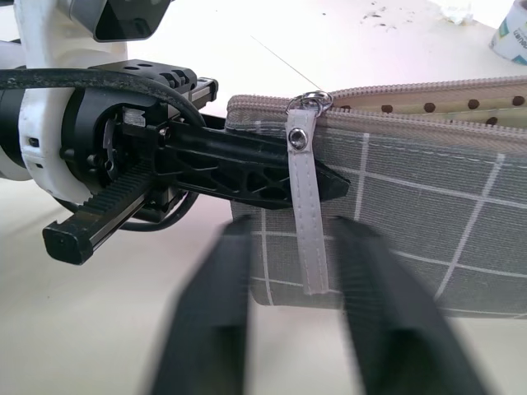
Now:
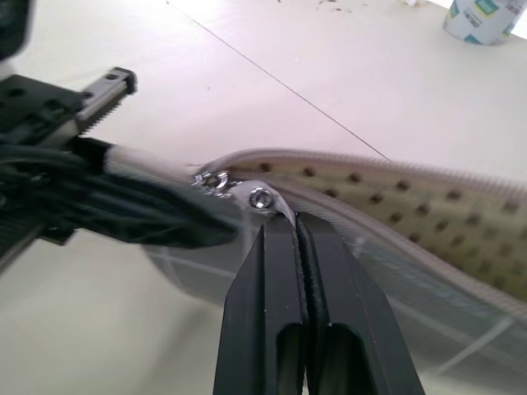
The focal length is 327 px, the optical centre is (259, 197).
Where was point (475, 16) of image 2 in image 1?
[525, 37]
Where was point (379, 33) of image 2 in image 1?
[424, 49]
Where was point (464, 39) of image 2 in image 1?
[512, 60]
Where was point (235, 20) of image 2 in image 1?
[282, 29]
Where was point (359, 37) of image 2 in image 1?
[404, 52]
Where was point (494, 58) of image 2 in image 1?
out of view
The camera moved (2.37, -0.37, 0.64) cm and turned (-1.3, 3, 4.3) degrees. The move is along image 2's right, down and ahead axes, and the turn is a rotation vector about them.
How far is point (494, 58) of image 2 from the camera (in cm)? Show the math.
In image 1: out of view, so can't triangulate
Estimated depth ≈ 42.1 cm
